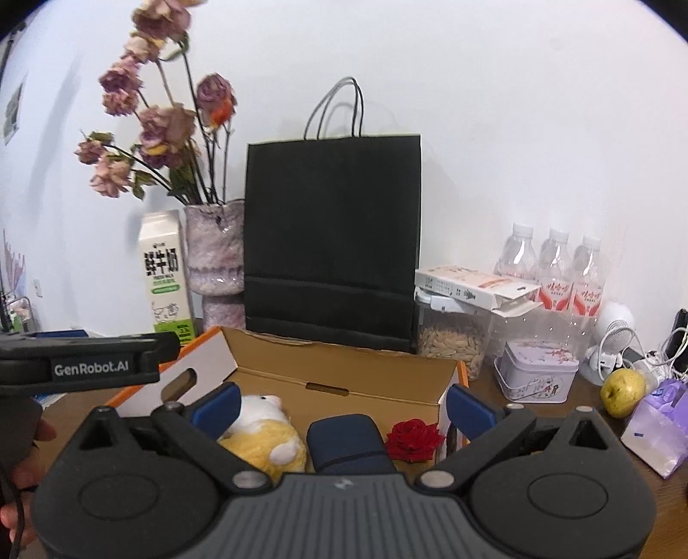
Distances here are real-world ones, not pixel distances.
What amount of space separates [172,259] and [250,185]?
7.17 inches

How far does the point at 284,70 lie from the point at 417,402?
0.587 meters

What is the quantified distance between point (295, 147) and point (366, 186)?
0.386ft

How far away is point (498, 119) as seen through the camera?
390mm

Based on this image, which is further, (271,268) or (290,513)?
(271,268)

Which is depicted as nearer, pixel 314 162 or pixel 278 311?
pixel 314 162

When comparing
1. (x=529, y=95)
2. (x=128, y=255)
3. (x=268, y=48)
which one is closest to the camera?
(x=529, y=95)

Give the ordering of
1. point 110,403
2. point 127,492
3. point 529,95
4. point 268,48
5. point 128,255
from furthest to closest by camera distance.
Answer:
point 128,255 → point 268,48 → point 529,95 → point 110,403 → point 127,492

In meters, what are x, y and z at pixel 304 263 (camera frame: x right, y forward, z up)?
(-0.057, 0.442, 0.066)

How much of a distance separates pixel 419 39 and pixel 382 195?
31.0cm

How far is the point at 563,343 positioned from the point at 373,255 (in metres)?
0.335

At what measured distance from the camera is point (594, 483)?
43mm

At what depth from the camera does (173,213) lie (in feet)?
1.565

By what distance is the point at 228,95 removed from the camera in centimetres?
32.0

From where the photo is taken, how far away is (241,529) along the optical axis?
4.1 cm

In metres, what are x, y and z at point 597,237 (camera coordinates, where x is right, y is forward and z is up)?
(0.418, 0.398, 0.121)

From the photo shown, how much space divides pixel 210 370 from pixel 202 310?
17.2 centimetres

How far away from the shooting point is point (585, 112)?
1.089 ft

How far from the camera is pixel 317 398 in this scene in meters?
0.404

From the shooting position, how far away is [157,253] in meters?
0.456

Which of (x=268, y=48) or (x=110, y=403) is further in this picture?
(x=268, y=48)

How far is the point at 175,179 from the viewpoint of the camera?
44.6 centimetres

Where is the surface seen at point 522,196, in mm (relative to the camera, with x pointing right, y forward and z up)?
(276, 422, 178)
